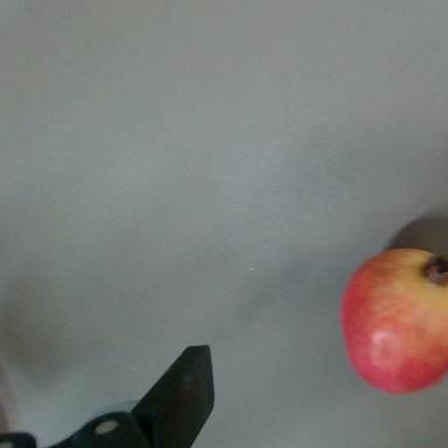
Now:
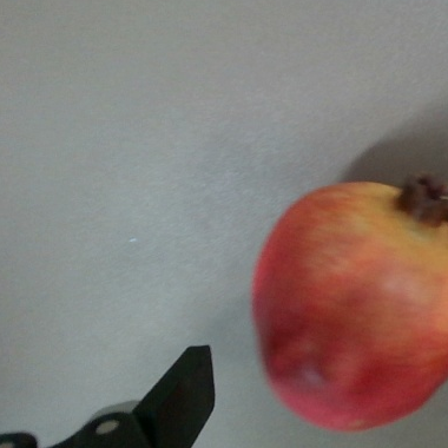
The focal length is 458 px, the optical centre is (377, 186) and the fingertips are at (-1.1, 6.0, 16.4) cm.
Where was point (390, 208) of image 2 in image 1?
[418, 274]
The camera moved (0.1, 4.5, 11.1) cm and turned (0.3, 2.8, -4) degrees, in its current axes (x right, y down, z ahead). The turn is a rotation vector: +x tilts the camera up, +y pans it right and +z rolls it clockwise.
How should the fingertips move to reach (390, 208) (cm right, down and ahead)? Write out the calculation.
Same point in image 1: (418, 274)
Lens distortion: small
With the camera's turn undone = (418, 274) rotated by (-0.3, -2.8, 4) degrees = (389, 278)
Disparity in y = 278 − 208 = 70 px
Pixels from centre = 278 − 186 = 92 px
Depth = (focal length × move down − pixels from centre × move ahead) ÷ disparity = (458 × 4.5 − 92 × 11.1) ÷ 70 = (2061 − 1021.2) ÷ 70 = 1039.8 ÷ 70 = 14.9 cm
Right of the camera = (x − centre x) × depth ÷ focal length = (390 − 377) × 14.9 ÷ 458 = 0.4 cm
Down from the camera = (y − centre y) × depth ÷ focal length = (208 − 186) × 14.9 ÷ 458 = 0.7 cm
Offset = (right, down, depth) − fingertips = (0.4, 0.7, 14.9) − (-1.1, 6.0, 16.4) = (1.5, -5.3, -1.5) cm
If I closed now, would that point be between the fingertips? no
